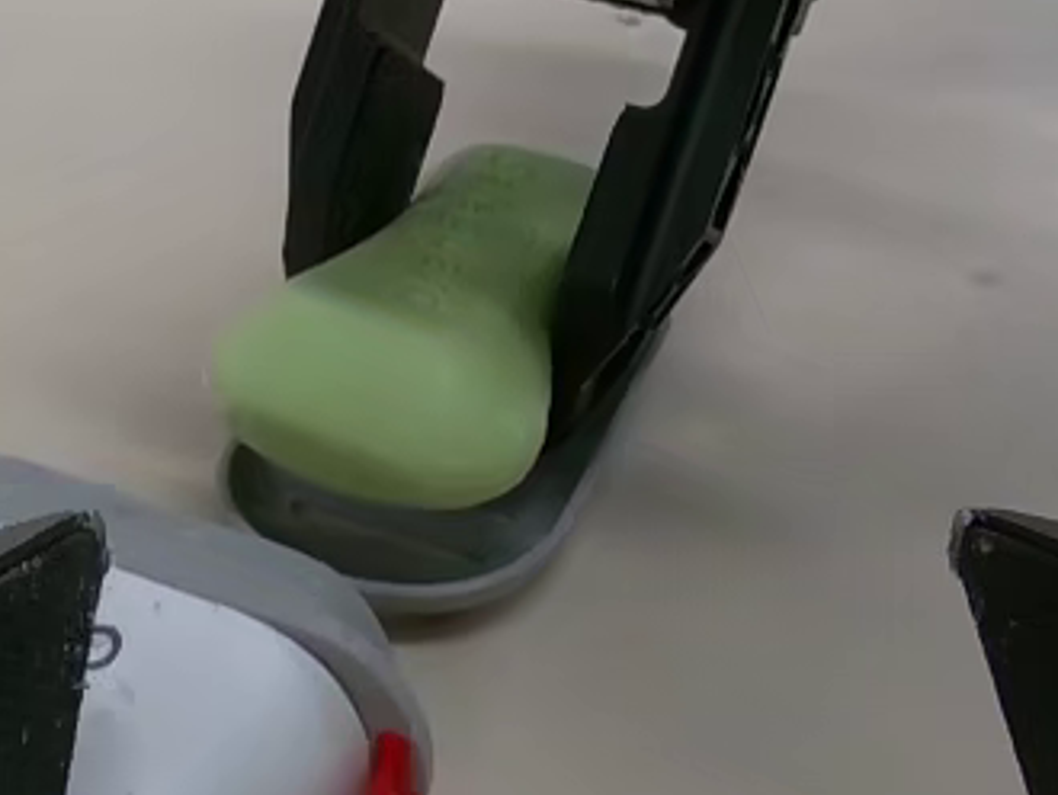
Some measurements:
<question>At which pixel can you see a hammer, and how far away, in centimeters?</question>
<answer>no hammer in view</answer>
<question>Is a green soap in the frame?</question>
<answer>yes</answer>
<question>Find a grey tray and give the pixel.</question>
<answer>(389, 562)</answer>
